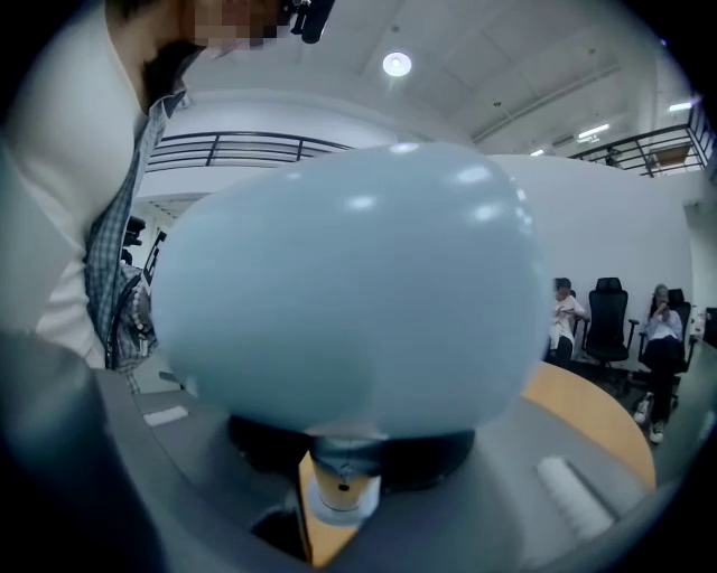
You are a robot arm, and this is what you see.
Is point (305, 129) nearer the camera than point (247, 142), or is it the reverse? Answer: Point (247, 142).
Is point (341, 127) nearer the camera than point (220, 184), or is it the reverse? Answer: Point (220, 184).
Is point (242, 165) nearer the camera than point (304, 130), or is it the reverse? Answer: Point (242, 165).
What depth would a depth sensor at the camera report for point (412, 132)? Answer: 10.0 ft.
